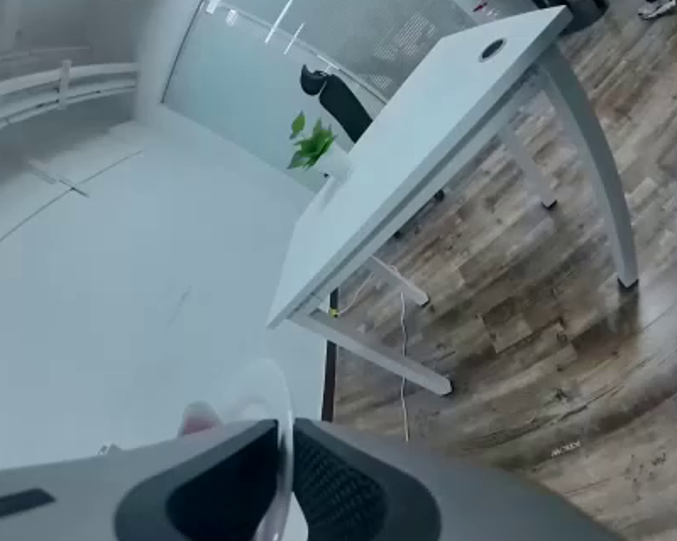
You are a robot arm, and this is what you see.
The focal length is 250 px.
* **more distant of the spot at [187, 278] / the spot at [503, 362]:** The spot at [187, 278]
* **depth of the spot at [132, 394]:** 80.7 cm
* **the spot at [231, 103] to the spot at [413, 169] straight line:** 246.0 cm
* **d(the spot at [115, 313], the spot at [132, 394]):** 42.8 cm
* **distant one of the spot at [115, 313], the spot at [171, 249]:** The spot at [171, 249]
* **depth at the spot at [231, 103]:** 208.9 cm
